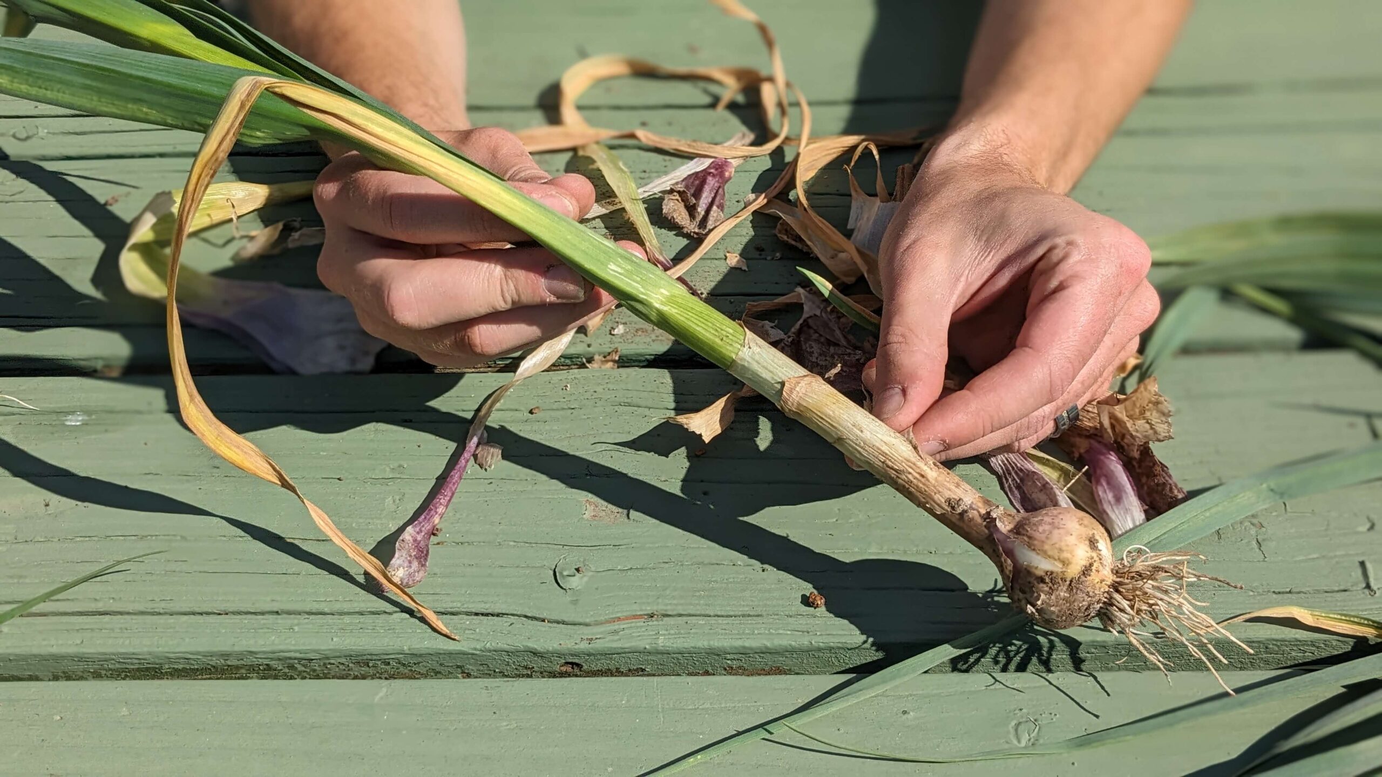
Question: How far from the camera would you say the curled dry leaf seen at (176, 350) is? Answer in meters. Roughly is fine. Just the number.
Answer: 0.32

